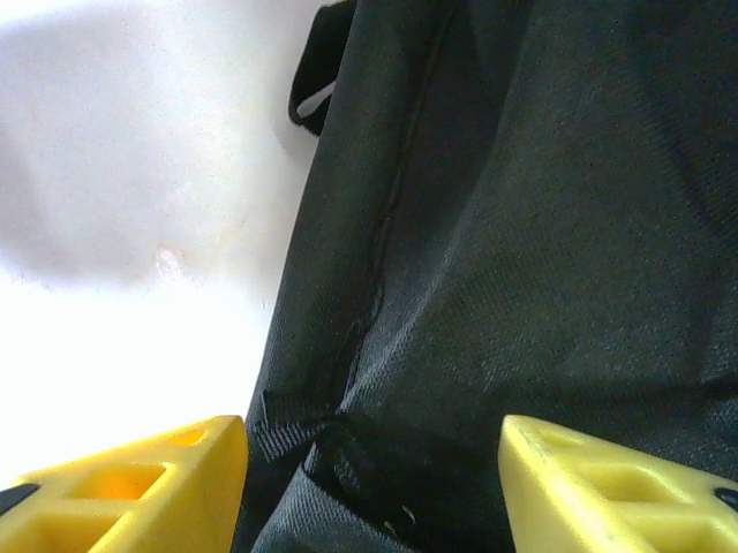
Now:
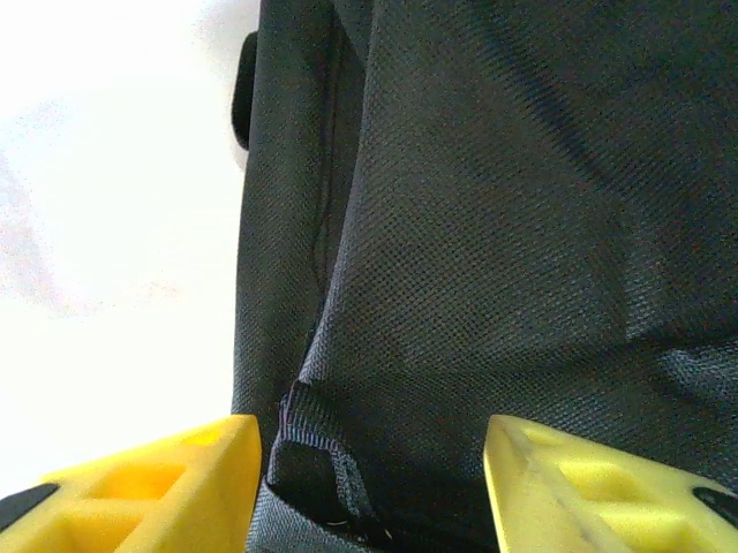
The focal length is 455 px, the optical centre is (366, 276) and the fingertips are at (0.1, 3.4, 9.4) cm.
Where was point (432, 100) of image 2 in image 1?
[576, 121]
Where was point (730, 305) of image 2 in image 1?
out of view
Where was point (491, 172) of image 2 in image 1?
[610, 198]
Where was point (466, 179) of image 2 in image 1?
[584, 204]
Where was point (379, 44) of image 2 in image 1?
[533, 55]
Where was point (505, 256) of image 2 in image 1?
[604, 283]
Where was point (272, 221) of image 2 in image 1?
[335, 215]
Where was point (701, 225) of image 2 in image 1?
out of view
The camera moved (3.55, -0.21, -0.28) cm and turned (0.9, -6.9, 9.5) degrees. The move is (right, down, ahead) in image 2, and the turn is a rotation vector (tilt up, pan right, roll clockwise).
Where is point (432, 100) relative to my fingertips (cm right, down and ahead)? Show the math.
Same point in image 1: (576, 121)
Lens distortion: small
Corrected for the turn = (576, 121) rotated by (-0.9, 6.9, -9.5) degrees = (614, 81)
Disparity in x = 614 - 432 = 182 px
Pixels from centre = 614 - 366 = 248 px
Depth = (focal length * move right - pixels from centre * move ahead) / disparity = (455 * 3.55 - 248 * (-0.28)) / 182 = (1615.25 - (-69.44)) / 182 = 1684.69 / 182 = 9.3 cm
Right of the camera = (x - centre x) * depth / focal length = (432 - 366) * 9.3 / 455 = 1.3 cm
Down from the camera = (y - centre y) * depth / focal length = (100 - 276) * 9.3 / 455 = -3.6 cm
Offset = (right, down, depth) - fingertips = (1.3, -3.6, 9.3) - (0.1, 3.4, 9.4) = (1.2, -7.0, -0.1) cm
If I closed now, would that point be between the fingertips? no
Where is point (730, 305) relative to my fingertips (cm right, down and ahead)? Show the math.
Same point in image 1: out of view, so can't triangulate
Depth by eye: about 8.8 cm
Right of the camera = (x - centre x) * depth / focal length = (730 - 366) * 8.8 / 455 = 7.0 cm
Down from the camera = (y - centre y) * depth / focal length = (305 - 276) * 8.8 / 455 = 0.6 cm
Offset = (right, down, depth) - fingertips = (7.0, 0.6, 8.8) - (0.1, 3.4, 9.4) = (6.9, -2.8, -0.6) cm
If I closed now, would that point be between the fingertips? no
